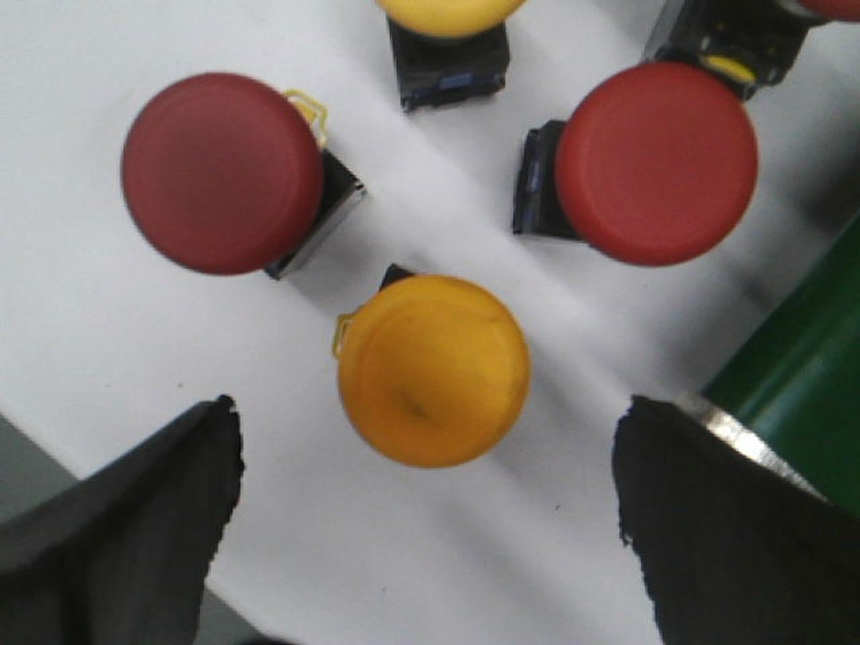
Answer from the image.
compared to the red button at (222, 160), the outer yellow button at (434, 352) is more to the right in this shot.
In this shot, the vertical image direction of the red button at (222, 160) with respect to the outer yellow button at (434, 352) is up.
